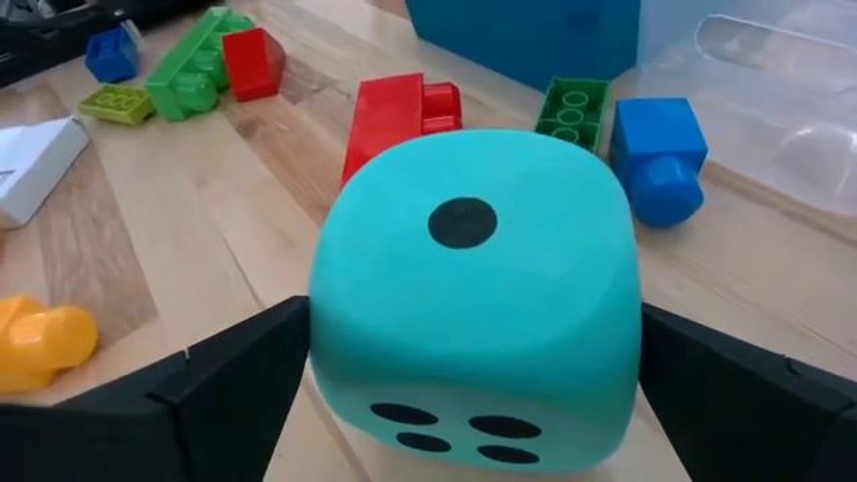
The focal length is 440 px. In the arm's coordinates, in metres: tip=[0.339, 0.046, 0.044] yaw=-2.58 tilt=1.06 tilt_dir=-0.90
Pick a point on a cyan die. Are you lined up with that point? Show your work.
Cyan die: at (472, 301)
Where the gripper would land if lowered vertically: (471, 317)
Offset right in the image ≈ 0.002 m
Offset up in the image ≈ -0.010 m, after correcting for the viewing angle (in raw pixels, the point is above the landing spot)
Image right, in the arm's axes = (cos(yaw), sin(yaw)) = (cos(-2.58), sin(-2.58)) = (-0.846, -0.533)
Image up, in the arm's axes = (-sin(yaw), cos(yaw)) = (0.533, -0.846)
Move = offset right · image right + offset up · image up = 0.002 · (-0.846, -0.533) + (-0.010) · (0.533, -0.846) = (-0.007, 0.007) m
New position = tip + move = (0.339, 0.046) + (-0.007, 0.007) = (0.332, 0.053) m
Distance to move = √((-0.007)² + 0.007²) = 0.010 m
Lined up (within 0.02 m)? 0.010 < 0.02, so yes
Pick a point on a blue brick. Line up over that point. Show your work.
Blue brick: at (658, 158)
Where the gripper would land if lowered vertically: (471, 317)
Offset right in the image ≈ 0.081 m
Offset up in the image ≈ 0.091 m
Image right, in the arm's axes = (cos(yaw), sin(yaw)) = (cos(-2.58), sin(-2.58)) = (-0.846, -0.533)
Image up, in the arm's axes = (-sin(yaw), cos(yaw)) = (0.533, -0.846)
Move = offset right · image right + offset up · image up = 0.081 · (-0.846, -0.533) + 0.091 · (0.533, -0.846) = (-0.020, -0.120) m
New position = tip + move = (0.339, 0.046) + (-0.020, -0.120) = (0.319, -0.074) m
Distance to move = √((-0.020)² + (-0.120)²) = 0.122 m
Lined up before the move (within 0.02 m)? 0.122 ≥ 0.02, so no
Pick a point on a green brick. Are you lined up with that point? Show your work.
Green brick: at (573, 109)
Where the gripper would land if lowered vertically: (471, 317)
Offset right in the image ≈ 0.057 m
Offset up in the image ≈ 0.143 m
Image right, in the arm's axes = (cos(yaw), sin(yaw)) = (cos(-2.58), sin(-2.58)) = (-0.846, -0.533)
Image up, in the arm's axes = (-sin(yaw), cos(yaw)) = (0.533, -0.846)
Move = offset right · image right + offset up · image up = 0.057 · (-0.846, -0.533) + 0.143 · (0.533, -0.846) = (0.028, -0.151) m
New position = tip + move = (0.339, 0.046) + (0.028, -0.151) = (0.367, -0.105) m
Distance to move = √(0.028² + (-0.151)²) = 0.154 m
Lined up (within 0.02 m)? 0.154 ≥ 0.02, so no
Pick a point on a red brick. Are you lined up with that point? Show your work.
Red brick: at (399, 114)
Where the gripper would land if lowered vertically: (471, 317)
Offset right in the image ≈ -0.034 m
Offset up in the image ≈ 0.144 m
Image right, in the arm's axes = (cos(yaw), sin(yaw)) = (cos(-2.58), sin(-2.58)) = (-0.846, -0.533)
Image up, in the arm's axes = (-sin(yaw), cos(yaw)) = (0.533, -0.846)
Move = offset right · image right + offset up · image up = -0.034 · (-0.846, -0.533) + 0.144 · (0.533, -0.846) = (0.106, -0.104) m
New position = tip + move = (0.339, 0.046) + (0.106, -0.104) = (0.445, -0.058) m
Distance to move = √(0.106² + (-0.104)²) = 0.148 m
Lined up (within 0.02 m)? 0.148 ≥ 0.02, so no
